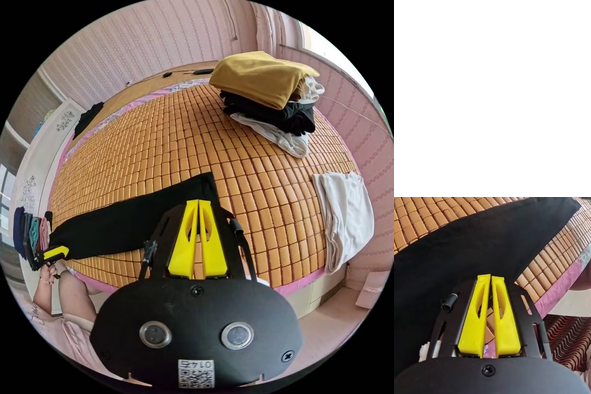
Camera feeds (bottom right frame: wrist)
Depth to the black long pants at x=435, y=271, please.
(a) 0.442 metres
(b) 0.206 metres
b
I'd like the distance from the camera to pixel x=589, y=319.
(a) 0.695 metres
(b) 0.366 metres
b
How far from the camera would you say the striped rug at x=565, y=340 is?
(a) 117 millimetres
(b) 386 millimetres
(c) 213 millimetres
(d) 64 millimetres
b
